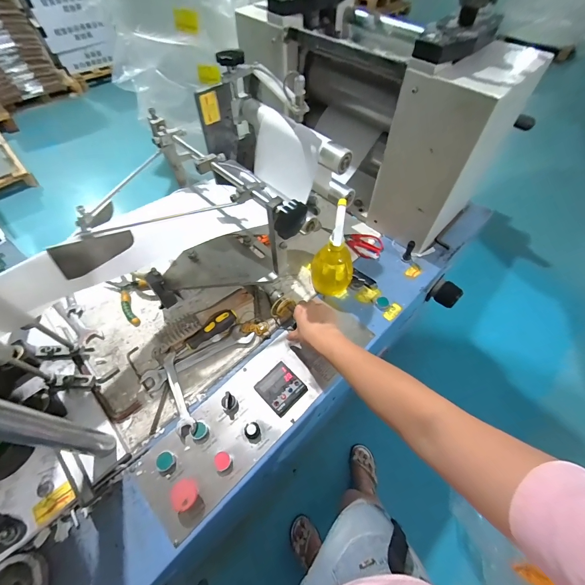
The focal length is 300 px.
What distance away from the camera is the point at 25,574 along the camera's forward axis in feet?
1.320

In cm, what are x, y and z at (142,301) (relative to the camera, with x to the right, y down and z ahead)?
(-33.7, 1.9, 66.3)

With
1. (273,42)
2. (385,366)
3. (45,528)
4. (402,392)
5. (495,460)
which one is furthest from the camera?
(273,42)

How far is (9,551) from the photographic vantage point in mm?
398

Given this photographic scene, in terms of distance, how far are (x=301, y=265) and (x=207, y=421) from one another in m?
0.395

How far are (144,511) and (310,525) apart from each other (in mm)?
792

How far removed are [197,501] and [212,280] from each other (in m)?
0.379

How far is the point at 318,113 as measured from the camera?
77.7 cm

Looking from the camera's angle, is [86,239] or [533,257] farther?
[533,257]

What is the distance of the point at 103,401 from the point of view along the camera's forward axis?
1.737ft

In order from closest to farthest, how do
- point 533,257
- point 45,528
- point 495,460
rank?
point 495,460, point 45,528, point 533,257

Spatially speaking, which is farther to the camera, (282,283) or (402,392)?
(282,283)

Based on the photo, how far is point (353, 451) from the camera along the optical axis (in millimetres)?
1169

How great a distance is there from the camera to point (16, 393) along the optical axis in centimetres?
52.8

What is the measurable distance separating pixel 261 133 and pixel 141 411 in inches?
24.57

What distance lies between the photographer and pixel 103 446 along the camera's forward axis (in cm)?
46.9

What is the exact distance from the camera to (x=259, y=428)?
512mm

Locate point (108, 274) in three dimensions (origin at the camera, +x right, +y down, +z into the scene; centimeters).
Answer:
(-29.6, -2.9, 47.7)

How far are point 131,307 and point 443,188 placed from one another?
0.703m

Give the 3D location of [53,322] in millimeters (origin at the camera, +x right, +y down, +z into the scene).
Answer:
(-503, 64, 622)

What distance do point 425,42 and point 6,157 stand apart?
2.634 metres

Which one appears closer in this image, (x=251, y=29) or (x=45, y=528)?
(x=45, y=528)

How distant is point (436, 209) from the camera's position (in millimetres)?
642
